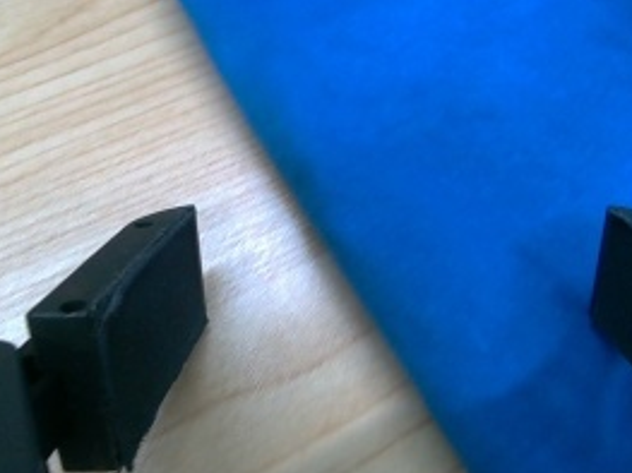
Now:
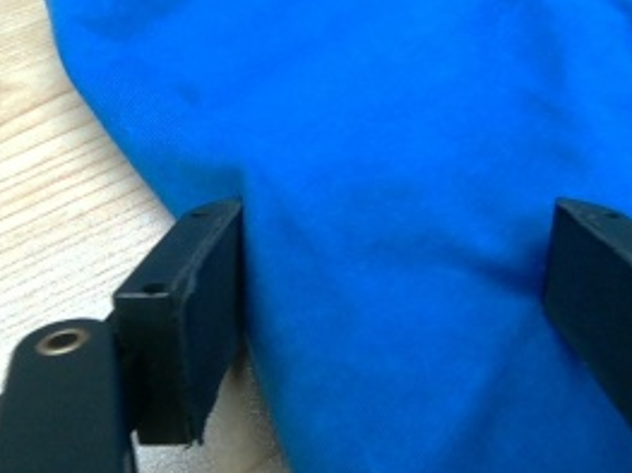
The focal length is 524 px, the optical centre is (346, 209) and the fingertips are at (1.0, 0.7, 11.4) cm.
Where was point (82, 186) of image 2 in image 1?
[185, 86]
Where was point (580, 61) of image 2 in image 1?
out of view
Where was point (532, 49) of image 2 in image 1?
out of view
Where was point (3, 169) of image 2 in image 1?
[110, 65]
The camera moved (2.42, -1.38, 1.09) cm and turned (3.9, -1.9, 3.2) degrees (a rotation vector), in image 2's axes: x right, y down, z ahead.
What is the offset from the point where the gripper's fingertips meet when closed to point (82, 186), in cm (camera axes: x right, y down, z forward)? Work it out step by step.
In image 1: (185, 86)
Lens distortion: small
Corrected for the turn = (185, 86) rotated by (-3.9, 1.9, -3.2) degrees = (200, 133)
Parallax in x = 200 - 82 = 118 px
Pixels from centre = 200 - 346 = -146 px
Depth = (focal length × move right - pixels from centre × move ahead) / parallax = (524 × 2.42 - (-146) × 1.09) / 118 = (1268.08 - (-159.14)) / 118 = 1427.22 / 118 = 12.1 cm
Right of the camera = (x - centre x) × depth / focal length = (82 - 346) × 12.1 / 524 = -6.1 cm
Down from the camera = (y - centre y) × depth / focal length = (186 - 209) × 12.1 / 524 = -0.5 cm
From the fingertips = (right, down, depth) - fingertips = (-6.1, -0.5, 12.1) - (1.0, 0.7, 11.4) = (-7.1, -1.2, 0.7) cm
Would the fingertips close on that exact spot? no
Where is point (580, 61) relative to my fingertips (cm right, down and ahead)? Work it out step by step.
In image 1: out of view, so can't triangulate
Depth ≈ 11.4 cm
Right of the camera = (x - centre x) × depth / focal length = (580 - 346) × 11.4 / 524 = 5.1 cm
Down from the camera = (y - centre y) × depth / focal length = (61 - 209) × 11.4 / 524 = -3.2 cm
From the fingertips = (right, down, depth) - fingertips = (5.1, -3.2, 11.4) - (1.0, 0.7, 11.4) = (4.1, -3.9, 0.0) cm
Would the fingertips close on that exact spot? no
